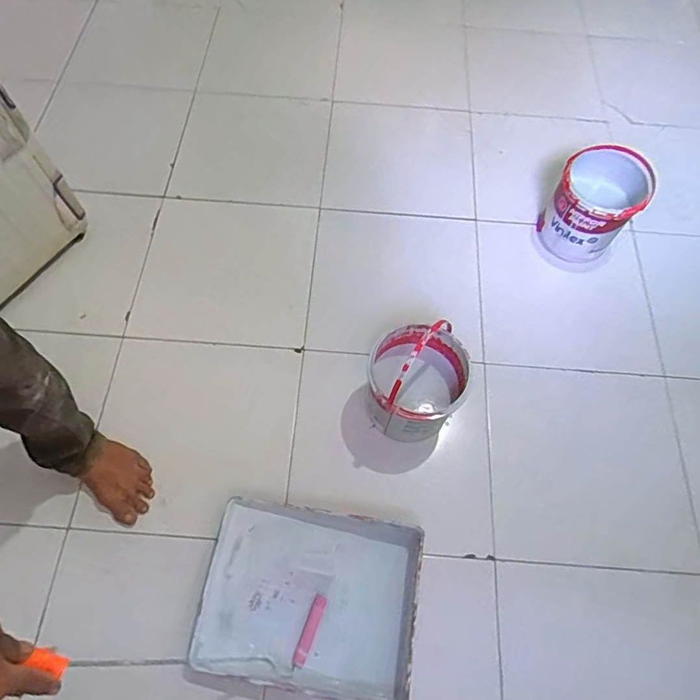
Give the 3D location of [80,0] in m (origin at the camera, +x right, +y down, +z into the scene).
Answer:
(-0.901, -1.170, 1.671)

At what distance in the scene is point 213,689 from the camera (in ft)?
2.765

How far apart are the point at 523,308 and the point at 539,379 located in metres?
0.281

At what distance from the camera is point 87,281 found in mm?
1177

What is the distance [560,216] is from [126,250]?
3.445 ft

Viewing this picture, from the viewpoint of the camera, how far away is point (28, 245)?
3.593ft

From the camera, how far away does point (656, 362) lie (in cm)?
114.2

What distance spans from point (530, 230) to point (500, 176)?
1.044ft

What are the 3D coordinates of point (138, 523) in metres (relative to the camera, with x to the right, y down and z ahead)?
(-0.403, 0.330, 0.951)

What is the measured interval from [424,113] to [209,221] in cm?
73.5

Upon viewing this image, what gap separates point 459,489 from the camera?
1003 millimetres

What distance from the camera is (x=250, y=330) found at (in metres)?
1.145

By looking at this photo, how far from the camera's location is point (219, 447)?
105.1cm

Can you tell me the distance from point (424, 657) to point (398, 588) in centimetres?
12.8

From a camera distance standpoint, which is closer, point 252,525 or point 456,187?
point 252,525

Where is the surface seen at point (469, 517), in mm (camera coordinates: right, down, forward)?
(233, 329, 977)

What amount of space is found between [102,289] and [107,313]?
0.071 meters

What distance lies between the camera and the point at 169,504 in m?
0.970

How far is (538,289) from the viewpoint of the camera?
1.298 meters

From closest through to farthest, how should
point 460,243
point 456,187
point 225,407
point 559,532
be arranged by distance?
point 559,532 → point 225,407 → point 460,243 → point 456,187

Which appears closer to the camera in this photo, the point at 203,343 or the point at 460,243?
the point at 203,343

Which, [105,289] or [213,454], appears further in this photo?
[105,289]

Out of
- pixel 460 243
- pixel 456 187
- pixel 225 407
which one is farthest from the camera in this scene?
pixel 456 187
